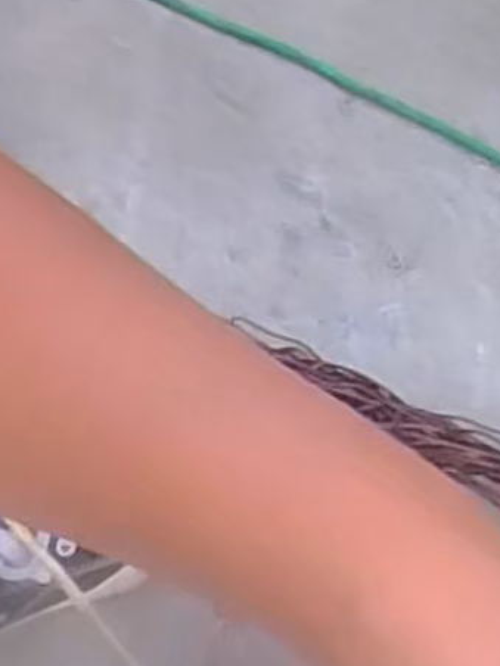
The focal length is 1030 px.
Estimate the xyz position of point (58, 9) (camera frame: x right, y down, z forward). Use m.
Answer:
(-0.154, -0.261, 0.863)

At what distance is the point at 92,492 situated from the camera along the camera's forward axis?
225 mm

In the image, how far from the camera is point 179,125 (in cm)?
79.7

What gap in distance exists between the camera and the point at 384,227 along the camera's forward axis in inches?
28.95

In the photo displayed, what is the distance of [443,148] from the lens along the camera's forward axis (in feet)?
2.534

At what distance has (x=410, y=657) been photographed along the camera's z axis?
177 millimetres

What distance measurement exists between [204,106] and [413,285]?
0.223 m

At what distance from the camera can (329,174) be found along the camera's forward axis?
0.766 m

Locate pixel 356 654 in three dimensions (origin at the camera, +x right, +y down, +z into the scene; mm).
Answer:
(19, 58, 183)

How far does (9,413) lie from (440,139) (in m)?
0.610

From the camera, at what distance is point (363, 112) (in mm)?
791

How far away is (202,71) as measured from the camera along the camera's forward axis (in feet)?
2.693

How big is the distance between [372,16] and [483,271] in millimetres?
238

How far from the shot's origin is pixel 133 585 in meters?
0.599

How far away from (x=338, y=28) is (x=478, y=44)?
11.0 centimetres

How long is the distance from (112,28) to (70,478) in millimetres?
685

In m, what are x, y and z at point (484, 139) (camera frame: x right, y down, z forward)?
(0.175, -0.144, 0.770)
